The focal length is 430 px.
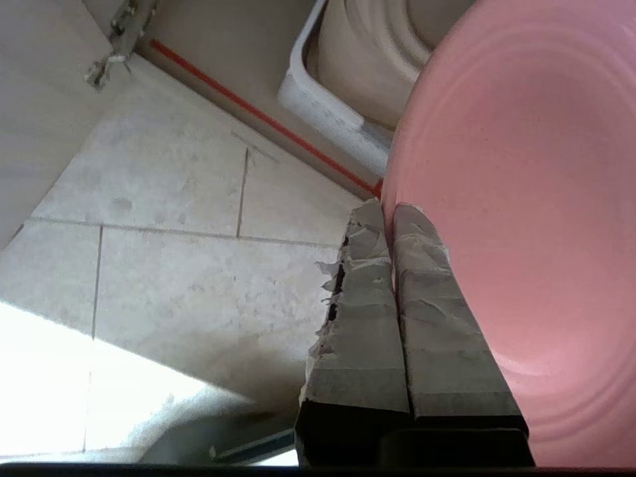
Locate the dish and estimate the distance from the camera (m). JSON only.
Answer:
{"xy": [576, 218], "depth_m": 0.181}

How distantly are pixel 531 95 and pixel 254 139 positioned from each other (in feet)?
1.302

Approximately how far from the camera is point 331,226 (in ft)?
2.227

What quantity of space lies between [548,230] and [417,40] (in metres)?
0.165

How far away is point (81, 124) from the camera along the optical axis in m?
0.486

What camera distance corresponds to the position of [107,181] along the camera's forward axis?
1.942 feet

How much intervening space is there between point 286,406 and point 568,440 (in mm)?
590

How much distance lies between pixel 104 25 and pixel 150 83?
12.8 cm

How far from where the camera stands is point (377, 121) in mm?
415

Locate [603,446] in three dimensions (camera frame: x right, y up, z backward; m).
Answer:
(0.119, -0.086, -0.166)

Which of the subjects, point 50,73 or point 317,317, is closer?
point 50,73

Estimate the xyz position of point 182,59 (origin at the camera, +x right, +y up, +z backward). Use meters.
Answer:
(-0.158, 0.211, -0.522)

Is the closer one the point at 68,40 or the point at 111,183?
the point at 68,40

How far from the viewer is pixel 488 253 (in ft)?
0.549

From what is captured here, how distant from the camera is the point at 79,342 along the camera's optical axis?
0.611 metres

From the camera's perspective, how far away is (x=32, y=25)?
276mm

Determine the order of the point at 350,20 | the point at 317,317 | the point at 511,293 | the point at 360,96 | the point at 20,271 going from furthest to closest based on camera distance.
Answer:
the point at 317,317 > the point at 20,271 > the point at 360,96 > the point at 350,20 > the point at 511,293

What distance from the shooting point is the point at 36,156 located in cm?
42.0
